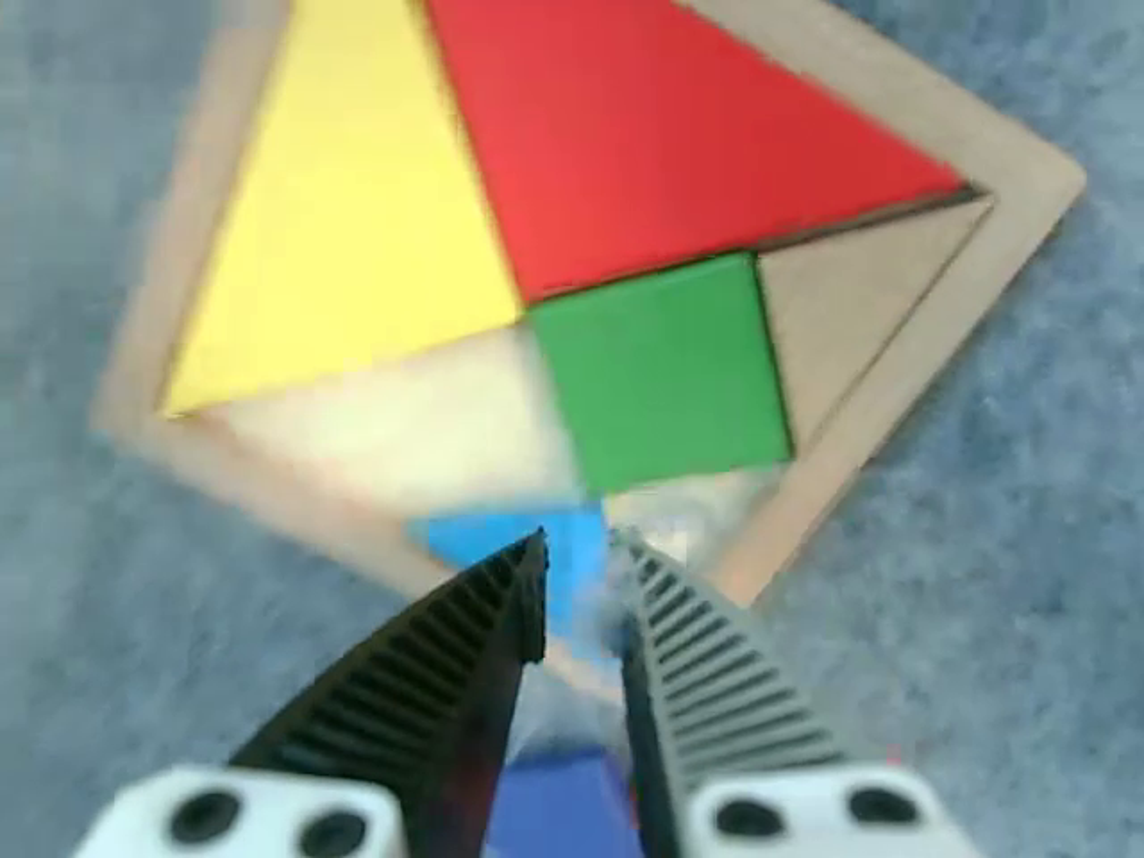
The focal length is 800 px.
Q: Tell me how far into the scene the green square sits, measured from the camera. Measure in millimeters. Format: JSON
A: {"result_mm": 130}
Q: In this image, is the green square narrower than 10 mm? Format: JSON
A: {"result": false}
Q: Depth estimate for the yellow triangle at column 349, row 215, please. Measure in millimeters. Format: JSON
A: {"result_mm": 126}
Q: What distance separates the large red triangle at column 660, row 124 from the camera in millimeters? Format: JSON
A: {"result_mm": 117}
